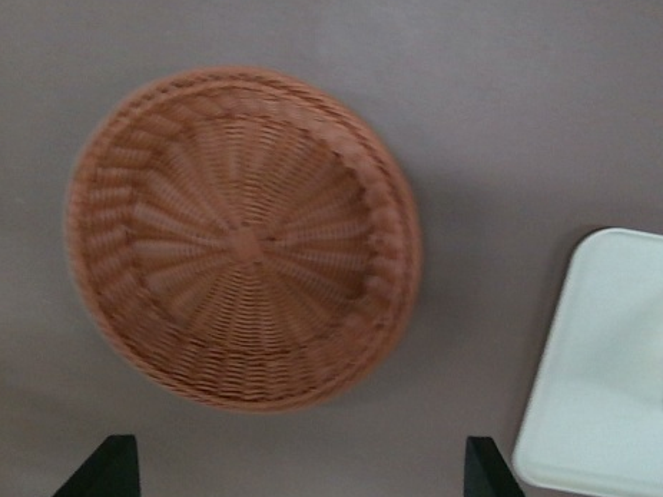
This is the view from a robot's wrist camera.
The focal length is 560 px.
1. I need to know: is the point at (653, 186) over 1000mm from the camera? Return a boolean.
False
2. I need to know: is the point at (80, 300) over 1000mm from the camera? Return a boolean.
False
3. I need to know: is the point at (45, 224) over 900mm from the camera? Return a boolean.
False
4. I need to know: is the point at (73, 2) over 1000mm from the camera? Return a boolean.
False
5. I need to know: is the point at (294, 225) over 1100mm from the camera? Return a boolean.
False
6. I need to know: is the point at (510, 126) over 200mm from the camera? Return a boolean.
True
